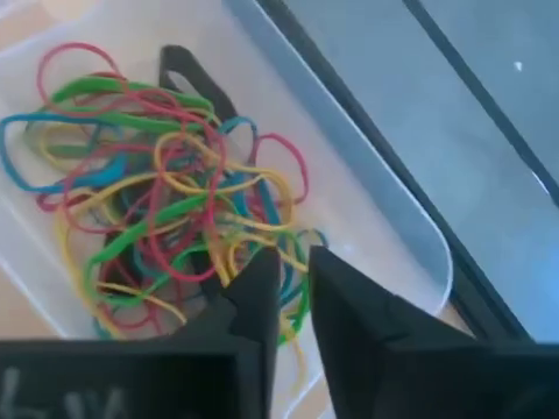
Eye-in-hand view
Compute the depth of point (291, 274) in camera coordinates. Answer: around 211 mm
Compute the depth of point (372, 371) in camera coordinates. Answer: around 64 mm
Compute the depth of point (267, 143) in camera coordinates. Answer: around 229 mm
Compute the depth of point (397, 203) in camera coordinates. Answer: around 252 mm
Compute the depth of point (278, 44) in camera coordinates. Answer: around 246 mm
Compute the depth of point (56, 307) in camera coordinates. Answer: around 173 mm
